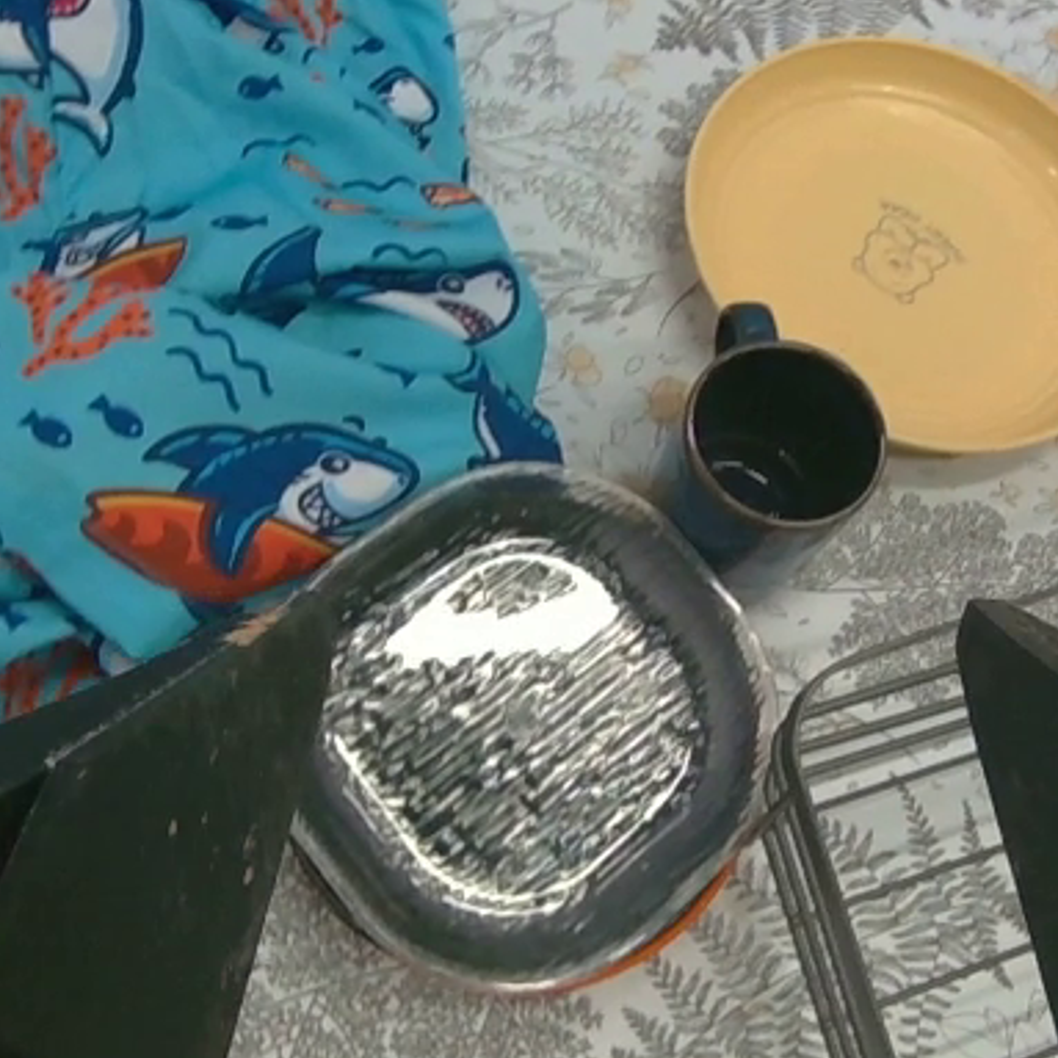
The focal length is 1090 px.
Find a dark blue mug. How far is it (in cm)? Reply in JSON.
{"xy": [774, 440], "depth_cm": 38.2}
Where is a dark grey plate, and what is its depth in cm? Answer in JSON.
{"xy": [515, 741], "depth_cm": 33.5}
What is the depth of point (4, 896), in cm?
7.7
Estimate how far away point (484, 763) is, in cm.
33.1
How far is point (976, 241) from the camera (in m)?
0.47
